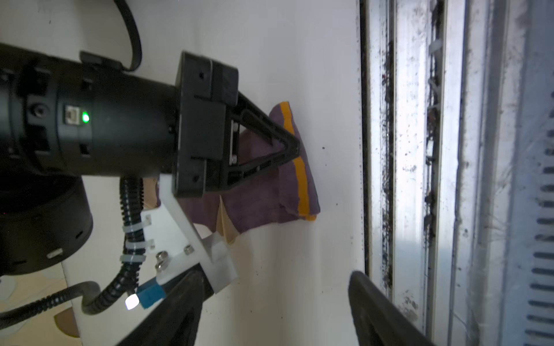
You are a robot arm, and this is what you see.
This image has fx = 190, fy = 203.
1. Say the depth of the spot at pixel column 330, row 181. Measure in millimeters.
approximately 184 mm
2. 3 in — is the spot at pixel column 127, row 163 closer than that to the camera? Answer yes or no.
no
